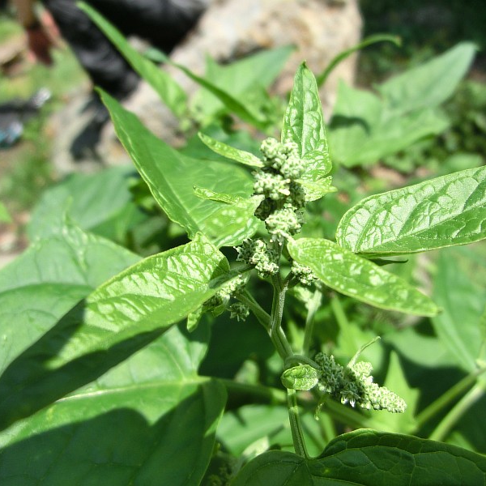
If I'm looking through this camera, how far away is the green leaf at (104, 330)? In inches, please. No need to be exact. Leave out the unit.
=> 5
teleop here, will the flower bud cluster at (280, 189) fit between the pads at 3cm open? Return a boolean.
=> true
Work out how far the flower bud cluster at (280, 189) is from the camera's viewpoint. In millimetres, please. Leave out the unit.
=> 149
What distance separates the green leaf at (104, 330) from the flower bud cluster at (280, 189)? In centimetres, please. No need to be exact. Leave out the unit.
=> 5
